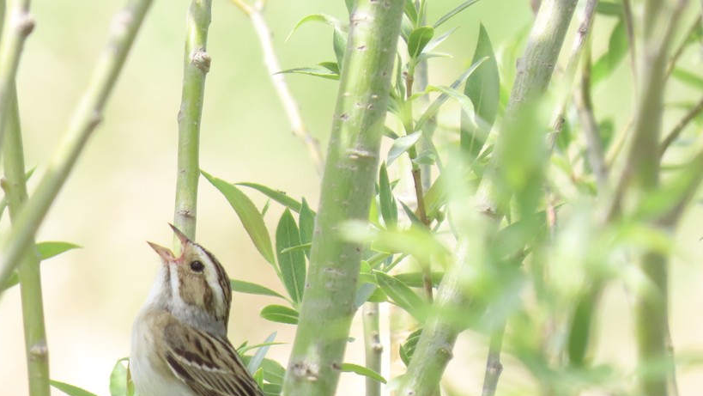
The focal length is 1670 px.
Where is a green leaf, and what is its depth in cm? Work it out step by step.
Pixel: (481, 96)
Opposite edges: (472, 156), (483, 25)
Apparent size = √((483 - 472)² + (156 - 25)²) = 131 px
Physical size ≈ 4.6 cm
Depth = focal length × physical size / apparent size = 1670 × 4.6 / 131 = 58.6 cm
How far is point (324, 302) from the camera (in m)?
0.493
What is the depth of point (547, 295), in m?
0.372
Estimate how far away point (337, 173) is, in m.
0.499
